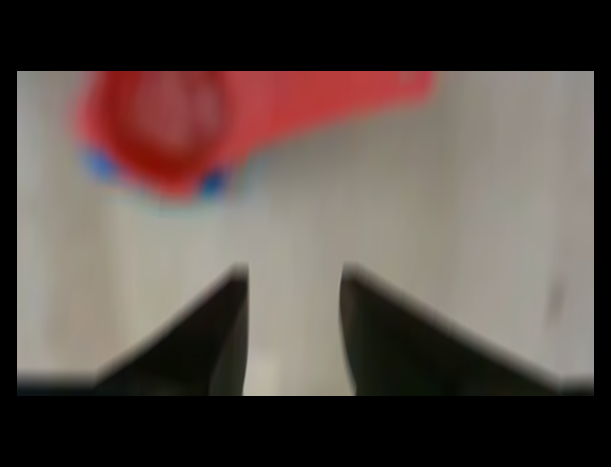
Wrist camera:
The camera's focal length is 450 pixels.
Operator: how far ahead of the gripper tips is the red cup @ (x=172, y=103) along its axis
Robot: 9.9 cm.
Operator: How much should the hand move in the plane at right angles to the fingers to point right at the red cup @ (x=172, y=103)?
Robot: 4.4 cm to the left, 3.4 cm up.
